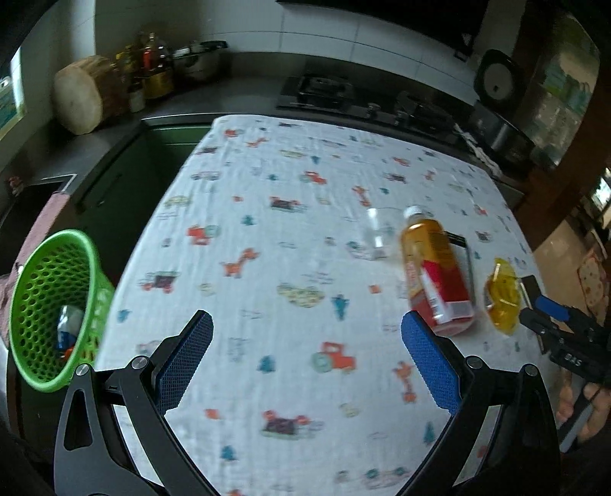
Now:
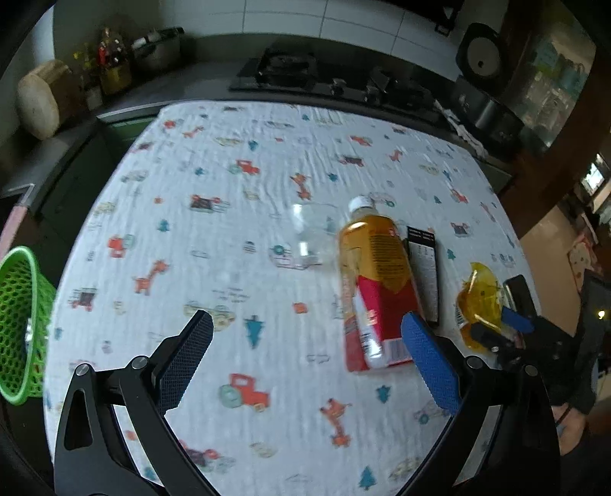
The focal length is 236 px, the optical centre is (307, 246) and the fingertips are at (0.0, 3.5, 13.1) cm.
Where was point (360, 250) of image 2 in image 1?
[422, 242]
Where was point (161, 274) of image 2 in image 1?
[251, 260]
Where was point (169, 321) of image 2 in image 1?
[264, 300]
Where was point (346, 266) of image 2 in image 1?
[411, 255]
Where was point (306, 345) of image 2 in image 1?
[381, 318]
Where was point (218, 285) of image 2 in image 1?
[307, 270]
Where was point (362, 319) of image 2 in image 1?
[430, 290]
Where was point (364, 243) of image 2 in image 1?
[425, 238]
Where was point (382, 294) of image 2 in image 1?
[441, 272]
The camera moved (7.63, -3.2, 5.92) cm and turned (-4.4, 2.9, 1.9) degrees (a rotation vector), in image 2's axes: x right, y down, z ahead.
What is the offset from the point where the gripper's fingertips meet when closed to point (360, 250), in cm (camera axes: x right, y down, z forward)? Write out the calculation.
In image 1: (422, 242)
Lens distortion: too large to triangulate
Depth by eye ≈ 20.5 cm
Right of the camera = (x − centre x) × depth ÷ focal length = (360 − 307) × 20.5 ÷ 236 = 4.6 cm
Down from the camera = (y − centre y) × depth ÷ focal length = (250 − 246) × 20.5 ÷ 236 = 0.3 cm
Offset = (right, down, depth) − fingertips = (4.6, 0.3, 20.5) − (0.0, 3.5, 13.1) = (4.6, -3.2, 7.4) cm
Between the fingers? no
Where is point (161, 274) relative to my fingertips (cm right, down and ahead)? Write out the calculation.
In image 1: (251, 260)
Lens distortion: too large to triangulate
Depth by eye ≈ 21.8 cm
Right of the camera ≈ -15.7 cm
Down from the camera ≈ 3.0 cm
Offset = (right, down, depth) − fingertips = (-15.7, 3.0, 21.8) − (0.0, 3.5, 13.1) = (-15.7, -0.5, 8.7) cm
Between the fingers? no
